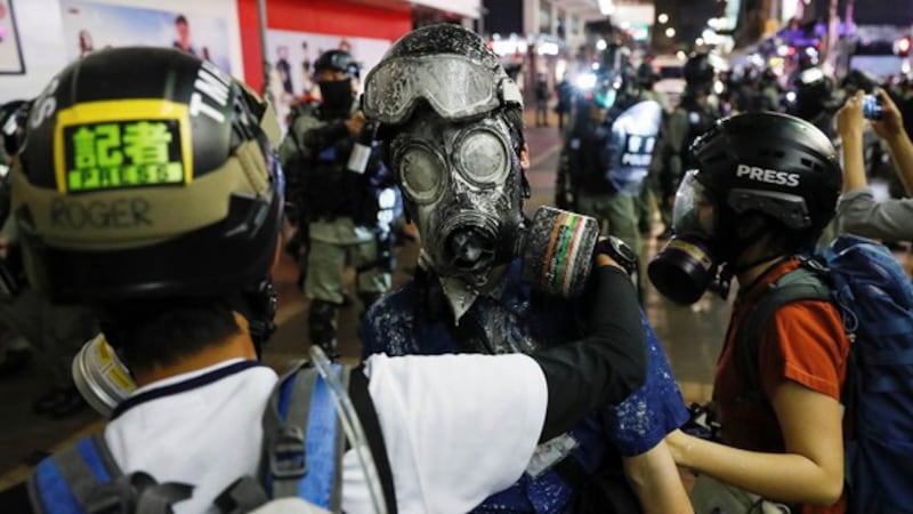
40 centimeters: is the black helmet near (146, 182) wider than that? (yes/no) No
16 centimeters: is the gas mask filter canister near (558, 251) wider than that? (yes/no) No
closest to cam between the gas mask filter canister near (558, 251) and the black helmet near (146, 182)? black helmet
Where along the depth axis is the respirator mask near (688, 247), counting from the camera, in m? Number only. 1.431
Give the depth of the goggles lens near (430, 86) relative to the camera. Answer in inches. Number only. 45.6
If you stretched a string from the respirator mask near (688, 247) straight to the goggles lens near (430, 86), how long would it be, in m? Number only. 0.510
